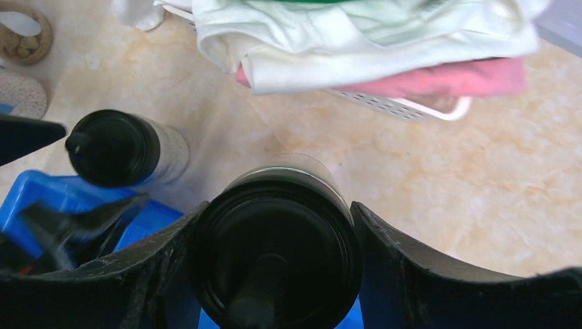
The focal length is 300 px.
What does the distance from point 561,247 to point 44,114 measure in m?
0.63

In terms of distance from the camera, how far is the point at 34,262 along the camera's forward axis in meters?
0.16

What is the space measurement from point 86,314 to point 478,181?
40.3cm

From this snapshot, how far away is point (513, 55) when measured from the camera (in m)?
0.25

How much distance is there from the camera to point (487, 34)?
0.23 m

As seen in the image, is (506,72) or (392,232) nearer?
(392,232)

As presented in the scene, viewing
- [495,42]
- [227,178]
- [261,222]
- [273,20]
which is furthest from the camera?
[227,178]

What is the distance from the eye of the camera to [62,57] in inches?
12.94

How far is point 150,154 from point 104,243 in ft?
0.24

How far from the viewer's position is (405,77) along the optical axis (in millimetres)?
241

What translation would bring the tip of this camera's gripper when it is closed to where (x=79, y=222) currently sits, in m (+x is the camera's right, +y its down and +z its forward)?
(-0.109, 0.009, 0.008)

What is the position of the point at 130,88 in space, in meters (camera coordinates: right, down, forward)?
(-0.182, -0.088, 0.333)

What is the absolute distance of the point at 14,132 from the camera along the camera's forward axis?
20.2 cm

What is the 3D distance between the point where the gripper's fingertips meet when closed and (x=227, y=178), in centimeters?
20.2

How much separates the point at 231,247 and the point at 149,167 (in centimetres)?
16.0

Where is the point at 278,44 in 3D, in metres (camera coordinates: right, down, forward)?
(-0.009, -0.087, 0.211)

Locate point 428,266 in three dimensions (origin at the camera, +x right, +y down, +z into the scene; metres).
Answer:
(0.033, 0.024, 0.071)

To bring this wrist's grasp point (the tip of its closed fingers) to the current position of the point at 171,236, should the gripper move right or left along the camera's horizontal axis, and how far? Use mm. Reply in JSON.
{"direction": "left", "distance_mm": 35}

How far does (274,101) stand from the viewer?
342 mm

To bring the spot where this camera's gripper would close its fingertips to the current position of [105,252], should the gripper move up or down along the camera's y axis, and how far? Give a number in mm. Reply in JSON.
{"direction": "down", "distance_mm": 36}

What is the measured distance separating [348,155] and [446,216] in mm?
140

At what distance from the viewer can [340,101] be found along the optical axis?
34.7 cm

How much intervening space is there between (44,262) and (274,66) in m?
0.18

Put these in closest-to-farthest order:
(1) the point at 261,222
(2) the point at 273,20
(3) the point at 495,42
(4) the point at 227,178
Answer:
(1) the point at 261,222, (2) the point at 273,20, (3) the point at 495,42, (4) the point at 227,178

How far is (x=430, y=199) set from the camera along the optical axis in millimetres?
353

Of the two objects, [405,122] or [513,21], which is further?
[405,122]
